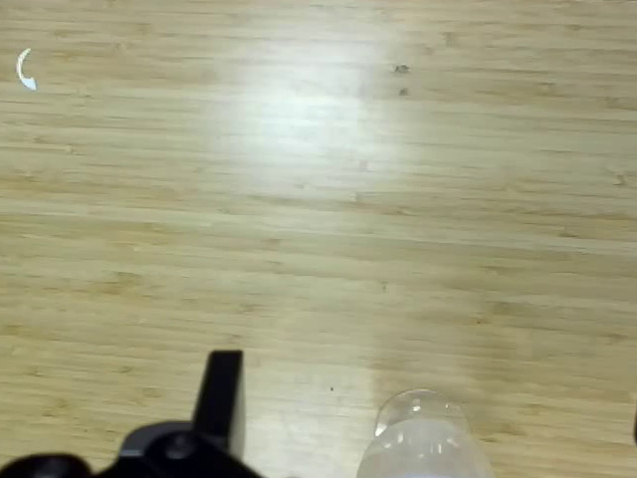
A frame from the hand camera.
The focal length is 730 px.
<question>How far is the surface at x=207, y=263 located from the surface at x=29, y=382?
(A) 8.7 centimetres
(B) 17.3 centimetres</question>
<answer>(B)</answer>
<question>At what distance from the camera does the surface at x=506, y=214 appear?
(A) 48.3 centimetres
(B) 27.2 centimetres</question>
<answer>(A)</answer>
<question>Find the distance between the surface at x=562, y=421 and the camera.
(A) 50.4 centimetres
(B) 5.3 centimetres
(C) 23.7 centimetres
(D) 11.2 centimetres</question>
<answer>(A)</answer>
